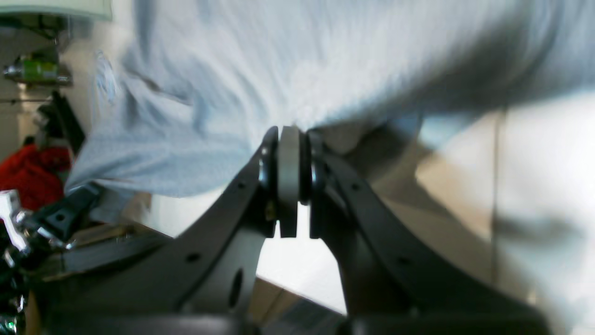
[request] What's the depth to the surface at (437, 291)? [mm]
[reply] 49 mm.
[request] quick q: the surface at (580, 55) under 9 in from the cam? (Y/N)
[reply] Y.
